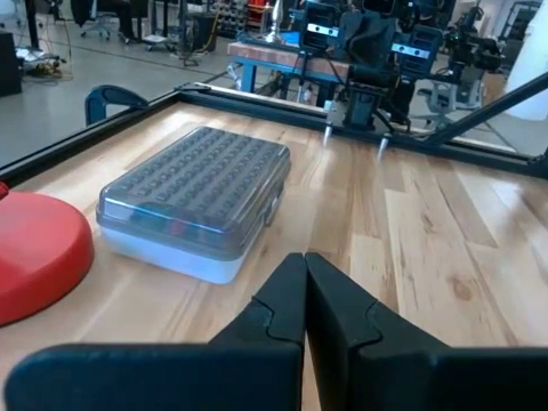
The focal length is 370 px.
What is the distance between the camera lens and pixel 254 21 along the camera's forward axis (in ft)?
12.98

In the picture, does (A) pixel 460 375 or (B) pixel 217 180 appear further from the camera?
(B) pixel 217 180

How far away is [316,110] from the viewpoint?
2.667ft

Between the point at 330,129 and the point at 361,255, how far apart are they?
39.7cm

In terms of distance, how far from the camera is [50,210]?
31.9 cm

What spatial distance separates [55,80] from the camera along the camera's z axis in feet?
11.69

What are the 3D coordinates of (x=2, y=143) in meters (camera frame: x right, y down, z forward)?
(-1.720, -0.395, 2.324)

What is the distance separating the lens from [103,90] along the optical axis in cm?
61.3

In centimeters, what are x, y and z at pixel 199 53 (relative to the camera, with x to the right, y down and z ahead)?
(-89.8, -183.1, 444.2)

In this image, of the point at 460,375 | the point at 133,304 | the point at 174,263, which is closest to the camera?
the point at 460,375

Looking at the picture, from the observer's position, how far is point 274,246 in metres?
0.37

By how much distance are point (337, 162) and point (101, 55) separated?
4886mm

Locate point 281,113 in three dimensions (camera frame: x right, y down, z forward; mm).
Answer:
(15, -187, 754)

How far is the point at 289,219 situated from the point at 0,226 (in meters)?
0.27

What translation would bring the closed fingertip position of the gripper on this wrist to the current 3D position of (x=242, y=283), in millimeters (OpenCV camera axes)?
(-37, 47, 209)

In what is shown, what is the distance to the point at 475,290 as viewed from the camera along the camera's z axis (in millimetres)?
357

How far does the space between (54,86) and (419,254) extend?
391.8cm

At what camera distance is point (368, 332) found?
6.2 cm

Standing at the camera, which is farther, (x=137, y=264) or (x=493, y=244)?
(x=493, y=244)

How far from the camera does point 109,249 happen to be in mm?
332

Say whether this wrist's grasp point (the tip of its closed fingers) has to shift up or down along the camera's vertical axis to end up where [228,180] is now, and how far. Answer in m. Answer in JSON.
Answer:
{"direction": "up", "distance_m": 0.043}

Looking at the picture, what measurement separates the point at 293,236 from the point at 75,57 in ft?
16.18

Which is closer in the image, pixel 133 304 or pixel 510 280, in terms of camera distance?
pixel 133 304

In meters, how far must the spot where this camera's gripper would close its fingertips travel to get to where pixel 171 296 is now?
0.21

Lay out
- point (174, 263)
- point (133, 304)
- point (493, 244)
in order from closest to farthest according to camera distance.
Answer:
1. point (133, 304)
2. point (174, 263)
3. point (493, 244)

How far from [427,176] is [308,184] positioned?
0.23m

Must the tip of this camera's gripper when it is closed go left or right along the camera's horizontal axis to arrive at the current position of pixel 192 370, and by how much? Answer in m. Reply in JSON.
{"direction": "left", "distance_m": 0.018}
